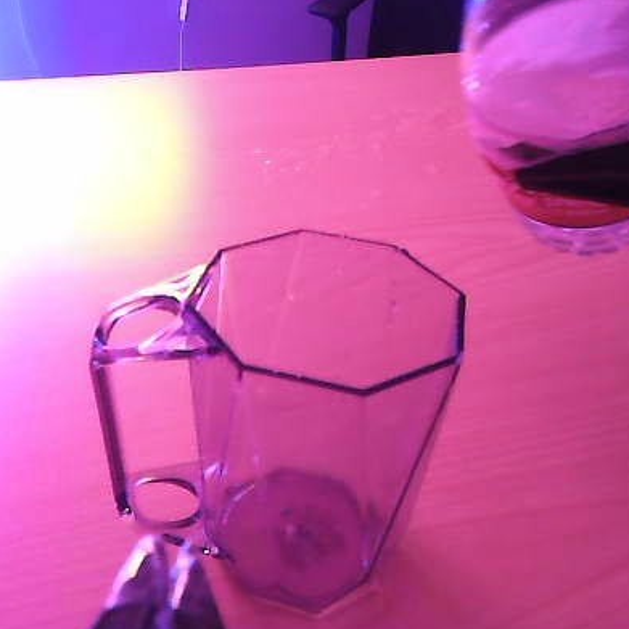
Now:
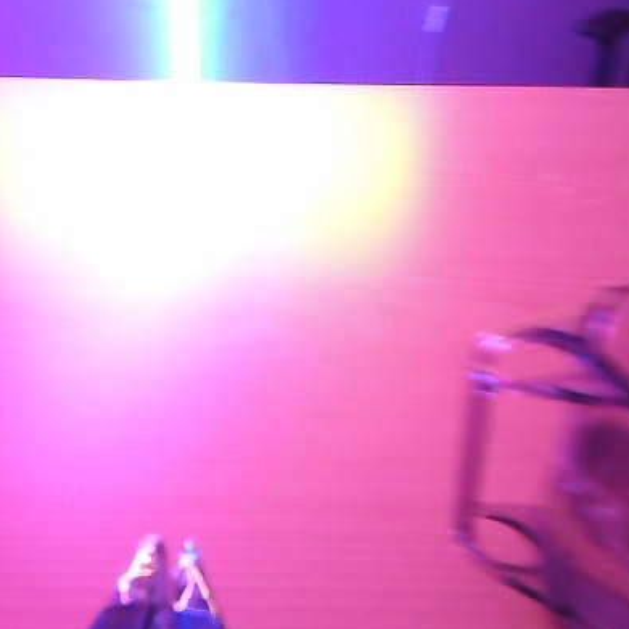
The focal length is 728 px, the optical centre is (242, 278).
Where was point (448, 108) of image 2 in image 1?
[166, 94]
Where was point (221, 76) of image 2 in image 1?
out of view
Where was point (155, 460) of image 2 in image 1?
out of view
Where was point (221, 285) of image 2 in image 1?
out of view
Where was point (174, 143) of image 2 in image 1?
out of view
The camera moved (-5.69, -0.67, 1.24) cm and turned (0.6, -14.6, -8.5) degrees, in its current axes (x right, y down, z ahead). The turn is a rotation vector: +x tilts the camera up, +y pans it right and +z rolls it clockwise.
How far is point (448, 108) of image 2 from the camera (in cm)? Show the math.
In image 1: (166, 94)
Lens distortion: small
With the camera's turn undone = (166, 94) rotated by (-0.6, 14.6, 8.5) degrees = (380, 105)
Parallax in x = 380 − 448 = -68 px
Pixels from centre = 380 − 242 = 138 px
Depth = (focal length × move right − pixels from centre × move ahead) ÷ parallax = (728 × (-5.69) − 138 × 1.24) ÷ (-68) = (-4142.32 − 171.12) ÷ (-68) = -4313.44 ÷ (-68) = 63.4 cm
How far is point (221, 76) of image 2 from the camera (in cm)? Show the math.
In image 1: out of view, so can't triangulate
Depth ≈ 184.7 cm
